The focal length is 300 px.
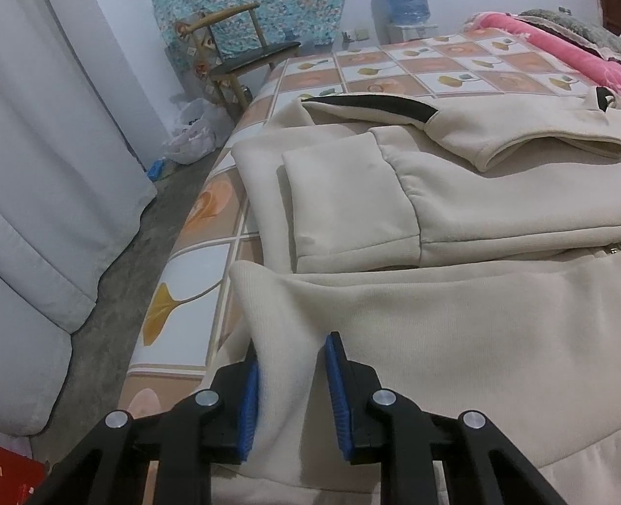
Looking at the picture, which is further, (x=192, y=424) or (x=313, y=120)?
(x=313, y=120)

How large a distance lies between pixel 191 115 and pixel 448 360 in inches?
75.27

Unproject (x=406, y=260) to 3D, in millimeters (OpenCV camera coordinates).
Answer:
(46, 3, 140)

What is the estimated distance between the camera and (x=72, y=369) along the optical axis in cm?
78.6

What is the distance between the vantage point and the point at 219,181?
266mm

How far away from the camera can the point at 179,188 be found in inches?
53.90

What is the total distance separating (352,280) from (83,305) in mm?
1269

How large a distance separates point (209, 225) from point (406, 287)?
6.32 inches

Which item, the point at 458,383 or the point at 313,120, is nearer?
the point at 458,383

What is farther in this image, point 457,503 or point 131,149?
point 131,149

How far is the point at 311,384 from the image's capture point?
0.380 ft

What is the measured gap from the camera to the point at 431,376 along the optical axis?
109 mm

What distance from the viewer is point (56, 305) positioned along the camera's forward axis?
0.850 meters

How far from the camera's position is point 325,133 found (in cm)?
23.1

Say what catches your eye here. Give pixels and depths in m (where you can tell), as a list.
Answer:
- wooden chair (240, 56): 1.357 m
- large cream jacket (489, 349): 0.106 m
- red bag (8, 485)
- tile-patterned sheet (195, 271): 0.197 m

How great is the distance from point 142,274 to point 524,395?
1184 millimetres

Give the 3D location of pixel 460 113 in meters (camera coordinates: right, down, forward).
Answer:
(0.112, -0.104, 0.185)

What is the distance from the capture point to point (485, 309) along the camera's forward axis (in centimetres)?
11.4
